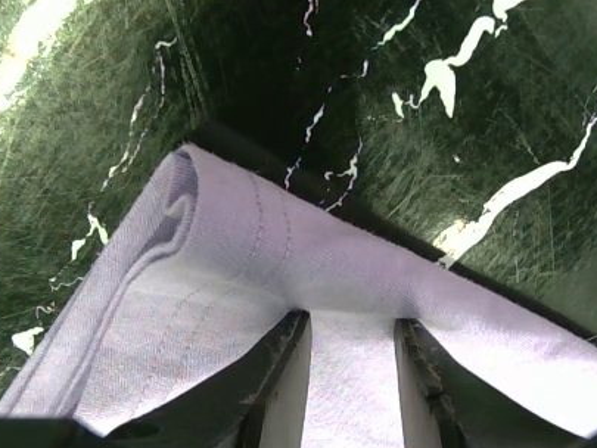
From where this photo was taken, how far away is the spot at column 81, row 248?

Depth: 0.134 m.

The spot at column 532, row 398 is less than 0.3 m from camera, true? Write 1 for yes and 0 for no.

1

